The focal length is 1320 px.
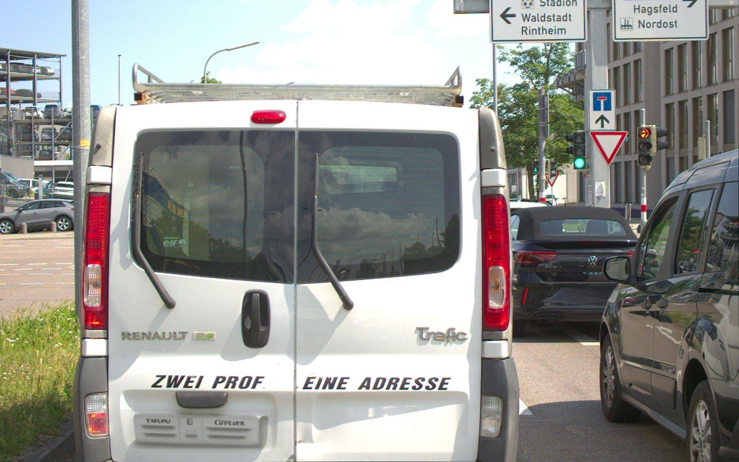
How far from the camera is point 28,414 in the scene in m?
8.34

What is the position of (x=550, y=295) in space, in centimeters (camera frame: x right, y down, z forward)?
(204, 77, 1466)

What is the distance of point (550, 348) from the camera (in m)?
14.4

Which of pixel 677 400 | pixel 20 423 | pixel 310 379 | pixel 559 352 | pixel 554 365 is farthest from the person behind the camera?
pixel 559 352

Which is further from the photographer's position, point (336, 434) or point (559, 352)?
point (559, 352)

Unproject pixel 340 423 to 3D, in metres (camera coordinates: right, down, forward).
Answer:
(-0.11, 0.78, 5.24)

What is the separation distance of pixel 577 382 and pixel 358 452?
21.5 ft

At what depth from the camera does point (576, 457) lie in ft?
26.4

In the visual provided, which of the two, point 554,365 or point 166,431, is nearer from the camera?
point 166,431

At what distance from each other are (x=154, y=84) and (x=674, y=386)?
3.55 meters

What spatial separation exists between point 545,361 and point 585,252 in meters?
1.82

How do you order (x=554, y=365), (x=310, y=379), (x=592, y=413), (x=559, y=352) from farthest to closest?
1. (x=559, y=352)
2. (x=554, y=365)
3. (x=592, y=413)
4. (x=310, y=379)

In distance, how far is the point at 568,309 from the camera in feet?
47.0

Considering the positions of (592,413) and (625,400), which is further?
(592,413)

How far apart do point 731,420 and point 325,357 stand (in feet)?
6.88

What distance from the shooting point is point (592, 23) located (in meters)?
28.4

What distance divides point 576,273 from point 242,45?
177ft

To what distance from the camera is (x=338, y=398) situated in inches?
205

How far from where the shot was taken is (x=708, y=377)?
22.3ft

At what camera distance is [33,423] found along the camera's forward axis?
8.18 m

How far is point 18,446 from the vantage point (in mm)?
7374

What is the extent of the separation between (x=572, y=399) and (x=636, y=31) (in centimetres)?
1924

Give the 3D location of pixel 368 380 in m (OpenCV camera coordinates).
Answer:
(0.01, 0.60, 5.22)
